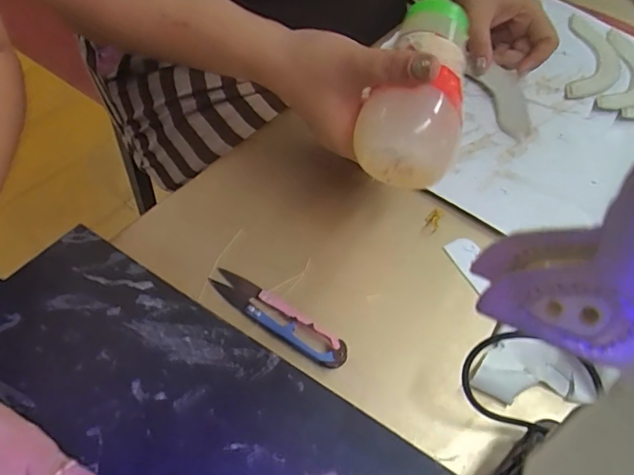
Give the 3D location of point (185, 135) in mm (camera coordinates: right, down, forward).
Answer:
(-136, -107, 502)

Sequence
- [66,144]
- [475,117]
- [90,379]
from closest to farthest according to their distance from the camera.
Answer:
[90,379]
[475,117]
[66,144]

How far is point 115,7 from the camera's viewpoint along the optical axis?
346 mm

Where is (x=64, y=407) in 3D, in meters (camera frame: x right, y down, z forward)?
(-0.121, 0.082, 0.242)

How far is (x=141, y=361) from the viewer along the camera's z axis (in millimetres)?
261

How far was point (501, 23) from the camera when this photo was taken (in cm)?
45.7

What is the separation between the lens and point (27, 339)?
264 mm

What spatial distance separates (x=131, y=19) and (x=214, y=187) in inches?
5.30

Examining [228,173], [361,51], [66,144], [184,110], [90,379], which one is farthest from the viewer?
[66,144]

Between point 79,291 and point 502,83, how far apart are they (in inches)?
15.96

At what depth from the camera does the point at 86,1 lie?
355 millimetres

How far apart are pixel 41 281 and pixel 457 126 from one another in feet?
0.849

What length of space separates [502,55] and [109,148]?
122.8cm

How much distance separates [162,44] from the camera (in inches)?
13.84

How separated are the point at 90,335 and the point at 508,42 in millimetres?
454

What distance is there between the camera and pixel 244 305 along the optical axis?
1.009 feet

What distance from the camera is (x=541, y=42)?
433 mm

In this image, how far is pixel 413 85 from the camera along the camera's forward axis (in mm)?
277

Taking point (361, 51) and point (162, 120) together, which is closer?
point (361, 51)

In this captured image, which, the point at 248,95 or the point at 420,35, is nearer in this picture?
the point at 420,35

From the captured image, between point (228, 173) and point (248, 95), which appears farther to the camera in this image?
point (248, 95)

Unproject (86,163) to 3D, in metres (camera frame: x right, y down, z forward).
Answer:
(-0.672, -0.220, 1.434)

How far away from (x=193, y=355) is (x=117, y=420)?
45 millimetres
